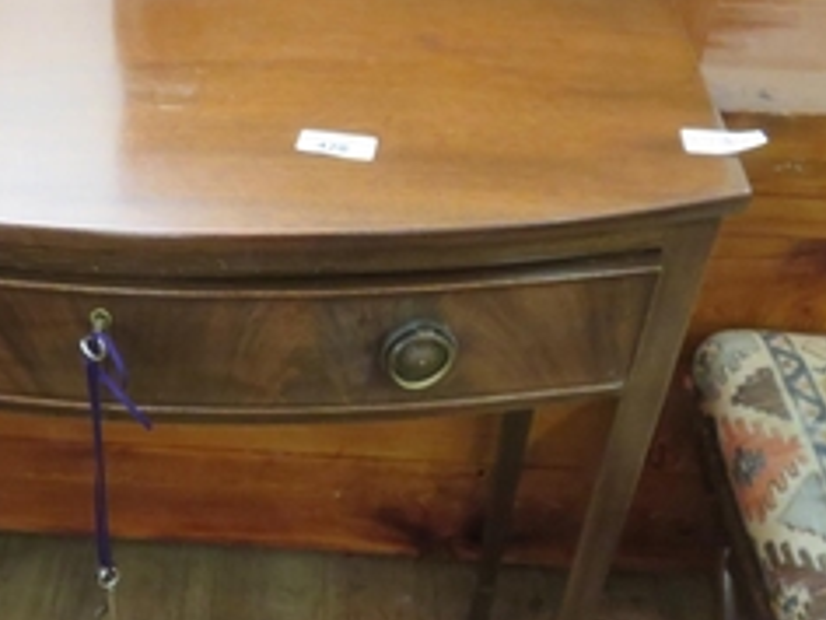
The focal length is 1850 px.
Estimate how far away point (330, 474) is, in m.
1.737
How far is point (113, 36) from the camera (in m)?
1.249
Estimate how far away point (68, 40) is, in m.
1.244
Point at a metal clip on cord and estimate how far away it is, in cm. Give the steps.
Pixel: (96, 401)
Endpoints: (103, 310), (103, 614)
Size in the image = 614 - 310 = 304 px
Physical size: about 18.9 cm
Depth = focal length * physical size / size in the image = 1850 * 18.9 / 304 = 115.0 cm
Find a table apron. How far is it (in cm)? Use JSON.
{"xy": [155, 327], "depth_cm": 112.9}
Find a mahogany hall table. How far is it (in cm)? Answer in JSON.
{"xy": [166, 183], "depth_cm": 111.7}
